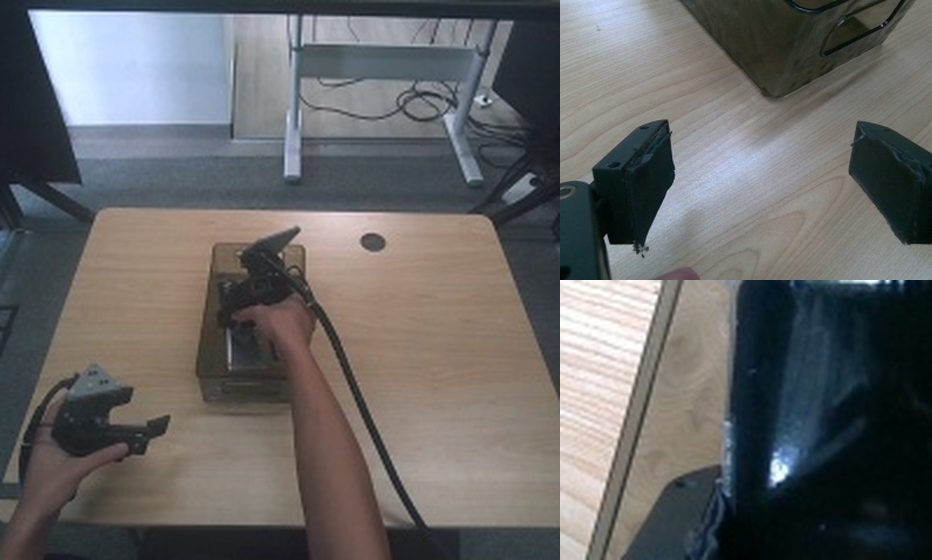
the spot at pixel <760, 396> distance from lens - 8.2 centimetres.
viewer distance to the glossy black packet at pixel <872, 422> - 7.7 centimetres.
deeper of the spot at pixel <711, 347> and the spot at pixel <852, 417> - The spot at pixel <711, 347>.
